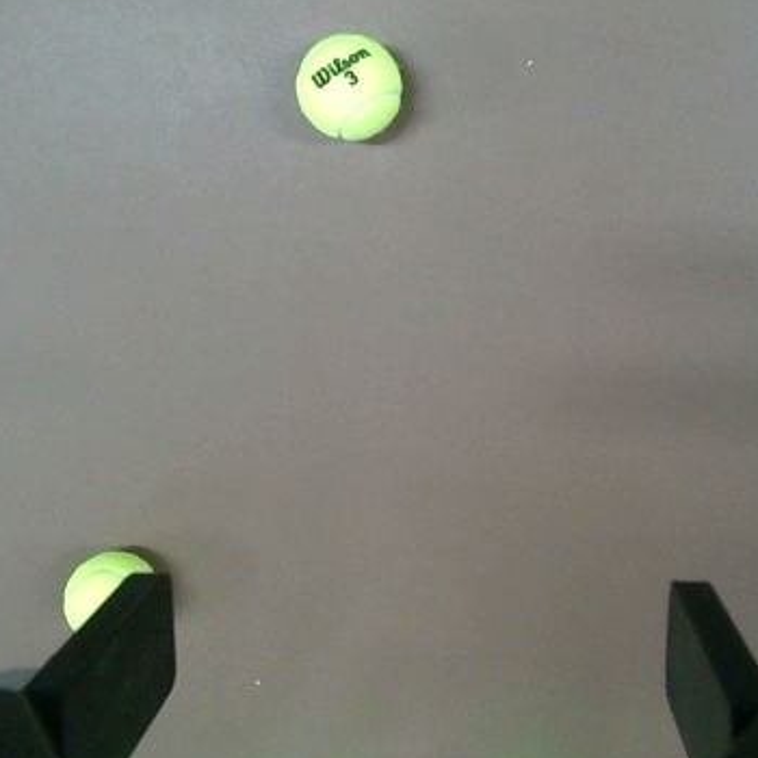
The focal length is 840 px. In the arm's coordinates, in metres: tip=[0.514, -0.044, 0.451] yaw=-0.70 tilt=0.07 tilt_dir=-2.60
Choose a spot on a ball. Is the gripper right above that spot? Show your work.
Ball: at (349, 87)
Spot straight below the gripper: (475, 298)
Gap right in the picture ≈ -0.075 m
Gap up in the picture ≈ 0.146 m
Picture right, in the arm's axes = (cos(yaw), sin(yaw)) = (cos(-0.70), sin(-0.70)) = (0.765, -0.644)
Picture up, in the arm's axes = (-sin(yaw), cos(yaw)) = (0.644, 0.765)
Move = gap right × picture right + gap up × picture up = -0.075 × (0.765, -0.644) + 0.146 × (0.644, 0.765) = (0.037, 0.160) m
Goal = tip + move = (0.514, -0.044) + (0.037, 0.160) = (0.551, 0.116) m
Length of the move = √(0.037² + 0.160²) = 0.164 m
Lined up (within 0.02 m)? 0.164 ≥ 0.02, so no
